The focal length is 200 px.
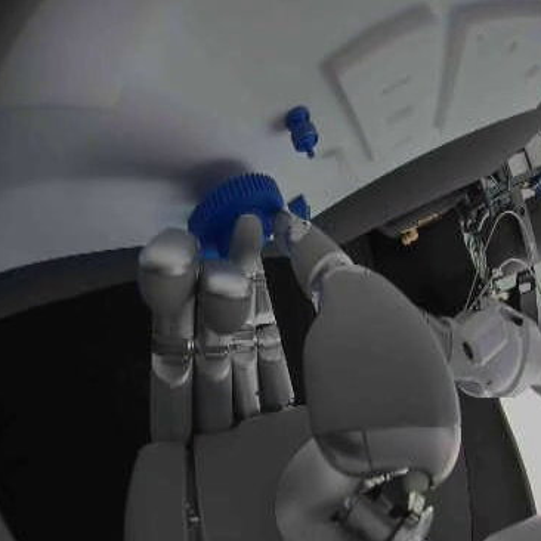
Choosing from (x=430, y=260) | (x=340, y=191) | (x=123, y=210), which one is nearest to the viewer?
(x=123, y=210)

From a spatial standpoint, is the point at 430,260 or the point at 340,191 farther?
the point at 430,260

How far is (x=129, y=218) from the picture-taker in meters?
0.111

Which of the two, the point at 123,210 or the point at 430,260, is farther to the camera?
the point at 430,260

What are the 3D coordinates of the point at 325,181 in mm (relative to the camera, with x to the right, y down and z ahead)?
(50, -67, 175)

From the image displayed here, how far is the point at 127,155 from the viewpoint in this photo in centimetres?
7.3

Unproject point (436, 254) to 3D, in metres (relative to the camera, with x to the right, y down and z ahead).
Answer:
(2.208, -0.221, 2.086)

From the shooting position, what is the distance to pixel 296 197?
187 millimetres

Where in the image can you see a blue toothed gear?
[228, 213]

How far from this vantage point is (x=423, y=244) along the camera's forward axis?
220.7 cm

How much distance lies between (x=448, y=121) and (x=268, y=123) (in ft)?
0.498

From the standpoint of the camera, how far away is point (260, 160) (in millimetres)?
119

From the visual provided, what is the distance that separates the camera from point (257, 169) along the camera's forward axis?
127 millimetres

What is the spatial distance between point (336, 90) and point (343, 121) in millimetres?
26

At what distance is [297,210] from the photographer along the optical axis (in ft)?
0.611

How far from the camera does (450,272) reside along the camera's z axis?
6.425ft

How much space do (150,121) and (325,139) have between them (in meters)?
0.100

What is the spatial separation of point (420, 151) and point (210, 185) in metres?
0.196
